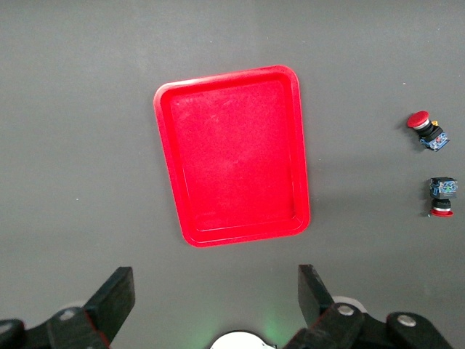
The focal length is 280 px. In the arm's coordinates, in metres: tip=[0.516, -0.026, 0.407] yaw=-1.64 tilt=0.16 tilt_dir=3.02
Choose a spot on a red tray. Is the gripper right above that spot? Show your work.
Red tray: pixel (232, 156)
Where the gripper would land: (230, 157)
Error right in the picture: about 0.004 m
Error up in the picture: about 0.001 m
Picture right, in the arm's axes = (cos(yaw), sin(yaw)) = (cos(-1.64), sin(-1.64)) = (-0.069, -0.998)
Picture up, in the arm's axes = (-sin(yaw), cos(yaw)) = (0.998, -0.069)
Move = error right * picture right + error up * picture up = 0.004 * (-0.069, -0.998) + 0.001 * (0.998, -0.069) = (0.001, -0.004) m
New position = tip + move = (0.516, -0.026) + (0.001, -0.004) = (0.517, -0.030) m
Length of the move = sqrt(0.001^2 + (-0.004)^2) = 0.004 m
Lined up (within 0.02 m)? 0.004 < 0.02, so yes
